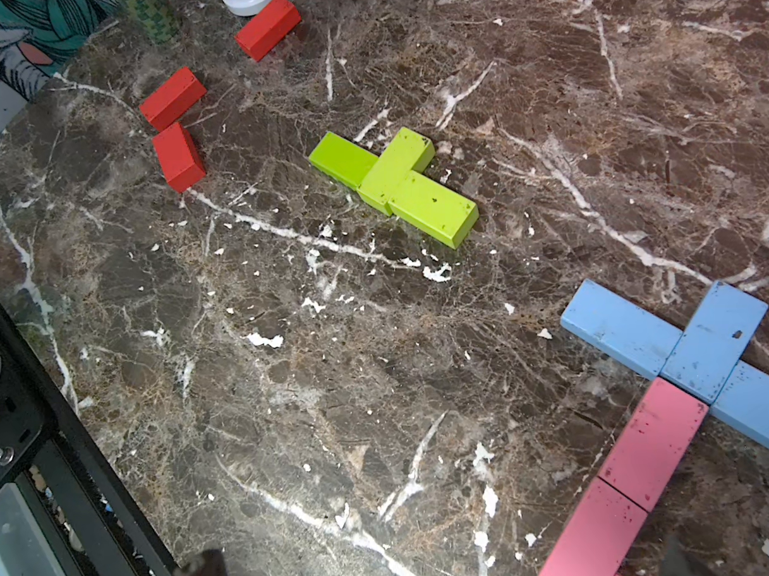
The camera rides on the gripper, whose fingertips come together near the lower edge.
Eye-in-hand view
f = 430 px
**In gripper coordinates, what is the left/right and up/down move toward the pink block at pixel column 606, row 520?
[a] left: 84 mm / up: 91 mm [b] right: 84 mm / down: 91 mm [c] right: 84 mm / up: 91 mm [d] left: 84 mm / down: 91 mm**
b

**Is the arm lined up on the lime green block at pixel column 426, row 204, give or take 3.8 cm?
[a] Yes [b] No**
a

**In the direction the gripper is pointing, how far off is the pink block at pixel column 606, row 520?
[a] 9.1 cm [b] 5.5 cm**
a

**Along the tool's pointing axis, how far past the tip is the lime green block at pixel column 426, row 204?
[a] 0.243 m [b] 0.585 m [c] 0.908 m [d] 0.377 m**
a

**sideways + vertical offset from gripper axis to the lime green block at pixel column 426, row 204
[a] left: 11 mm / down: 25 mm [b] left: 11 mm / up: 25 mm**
b

